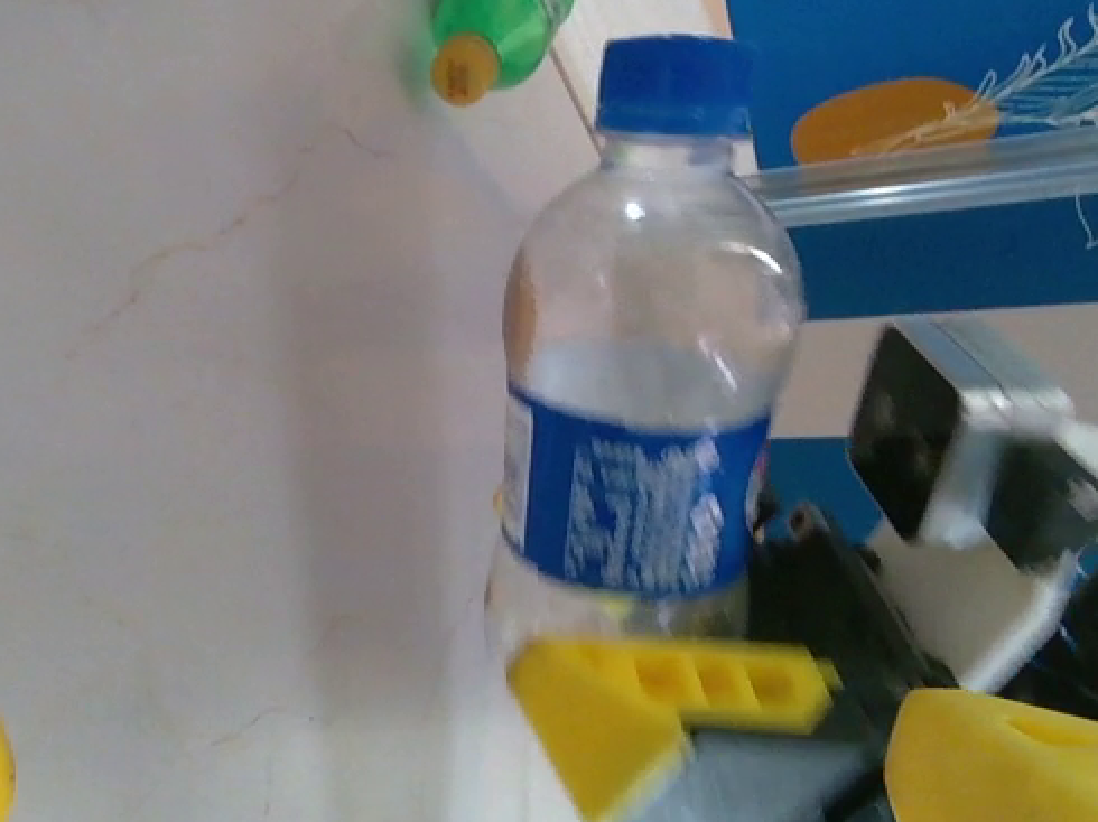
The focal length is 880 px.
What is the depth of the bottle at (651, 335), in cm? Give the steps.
True span ~ 12.4 cm
Opposite edges: (634, 633), (670, 36)
Apparent span = sqrt((670 - 634)**2 + (633 - 36)**2) = 598 px
Depth = focal length * true span / apparent span = 880 * 12.4 / 598 = 18.2 cm
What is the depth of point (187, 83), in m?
0.293
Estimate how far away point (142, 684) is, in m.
0.265
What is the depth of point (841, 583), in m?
0.217
